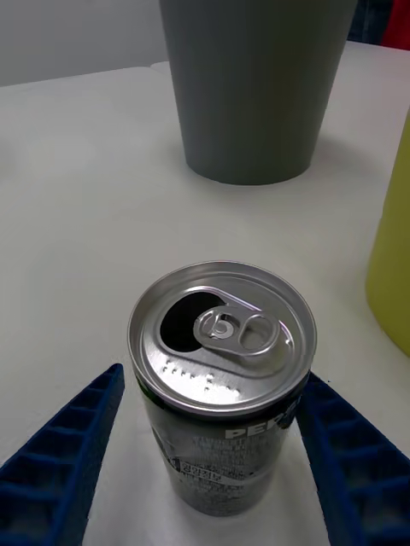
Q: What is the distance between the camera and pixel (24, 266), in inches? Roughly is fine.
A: 10 in.
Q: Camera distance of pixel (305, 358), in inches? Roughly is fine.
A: 3 in.
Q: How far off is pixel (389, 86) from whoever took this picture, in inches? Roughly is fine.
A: 24 in.
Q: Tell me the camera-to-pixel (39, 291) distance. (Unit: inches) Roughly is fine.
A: 10 in.
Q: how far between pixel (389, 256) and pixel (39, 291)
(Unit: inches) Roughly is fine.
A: 9 in.
